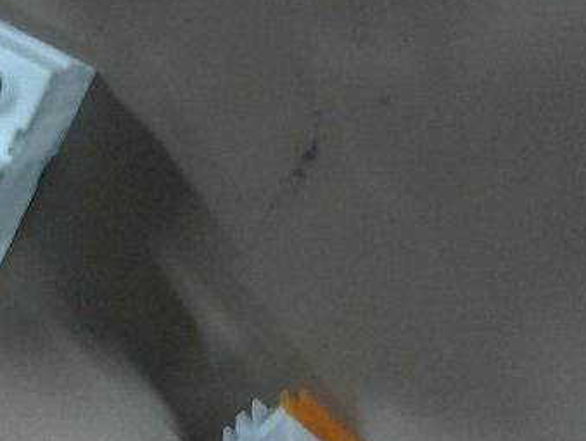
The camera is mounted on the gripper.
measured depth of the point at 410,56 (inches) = 6.6
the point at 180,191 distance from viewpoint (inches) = 6.8
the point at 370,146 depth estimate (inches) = 6.8
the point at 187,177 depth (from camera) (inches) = 6.7
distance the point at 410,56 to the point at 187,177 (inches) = 2.1
